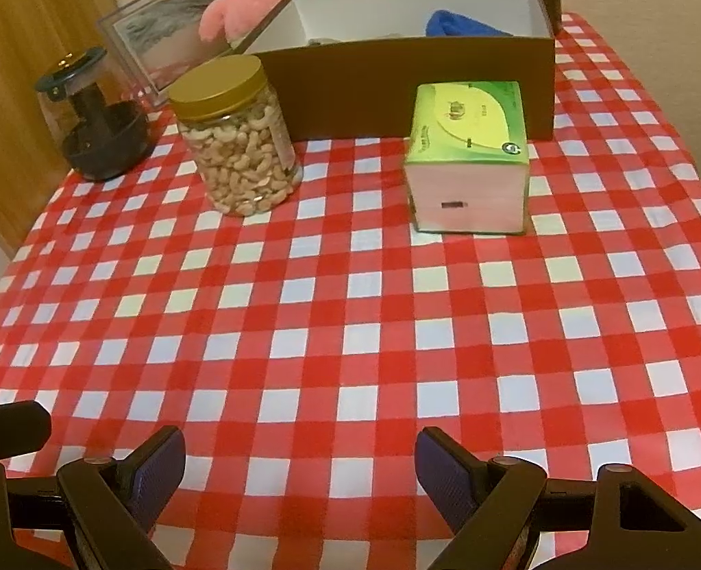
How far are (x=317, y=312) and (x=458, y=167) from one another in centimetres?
15.9

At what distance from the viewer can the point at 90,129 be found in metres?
0.56

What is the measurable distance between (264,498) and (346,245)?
234 mm

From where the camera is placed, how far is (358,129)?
556 mm

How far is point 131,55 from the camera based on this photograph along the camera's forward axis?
2.220ft

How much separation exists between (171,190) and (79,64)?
204 millimetres

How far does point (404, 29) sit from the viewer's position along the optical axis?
2.218 ft

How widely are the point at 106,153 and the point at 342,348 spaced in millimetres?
425

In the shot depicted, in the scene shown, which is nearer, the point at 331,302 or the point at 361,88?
the point at 331,302

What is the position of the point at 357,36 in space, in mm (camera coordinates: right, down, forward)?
(17, -368, 700)

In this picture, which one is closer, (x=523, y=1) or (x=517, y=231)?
(x=517, y=231)

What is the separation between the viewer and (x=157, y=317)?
0.43 m

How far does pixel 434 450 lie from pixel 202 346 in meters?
0.30

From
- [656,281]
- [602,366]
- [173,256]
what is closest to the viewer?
[602,366]

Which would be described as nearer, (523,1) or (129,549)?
(129,549)

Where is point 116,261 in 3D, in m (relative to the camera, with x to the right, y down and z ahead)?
(-0.247, -0.027, 0.504)

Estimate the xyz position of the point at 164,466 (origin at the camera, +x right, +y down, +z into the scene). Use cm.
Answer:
(-4.7, 4.6, 11.8)

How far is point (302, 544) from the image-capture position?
10.90 inches

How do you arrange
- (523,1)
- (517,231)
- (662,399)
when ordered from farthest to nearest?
(523,1)
(517,231)
(662,399)

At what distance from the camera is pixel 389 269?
42.5 centimetres

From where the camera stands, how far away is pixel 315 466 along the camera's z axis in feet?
1.03

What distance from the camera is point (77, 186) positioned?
0.63 metres

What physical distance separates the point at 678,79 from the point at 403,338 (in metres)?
0.86
